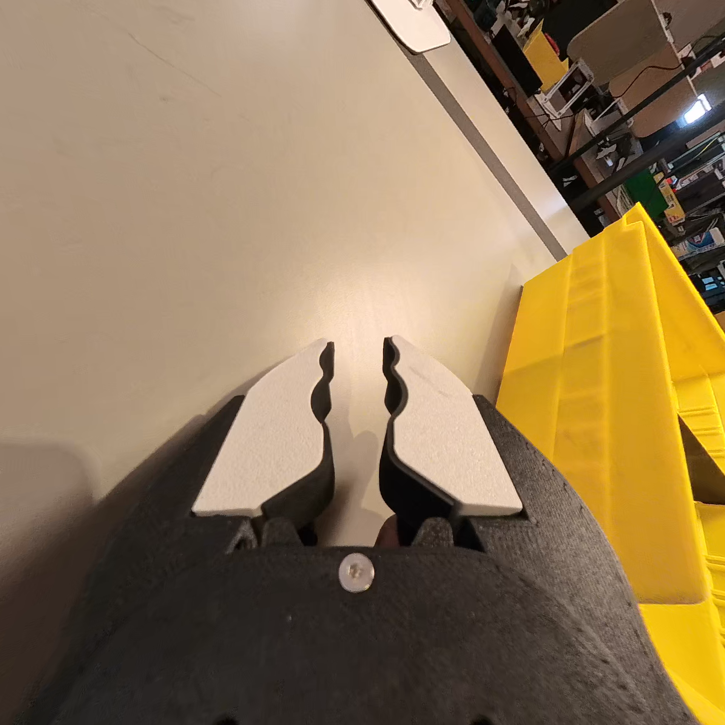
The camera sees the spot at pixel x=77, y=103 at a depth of 5.2 in.
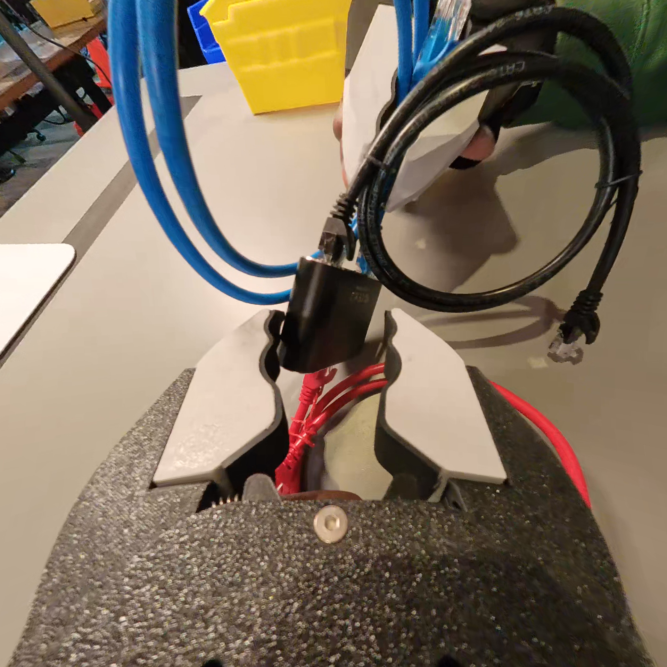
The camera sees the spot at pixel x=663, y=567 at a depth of 4.7 in.
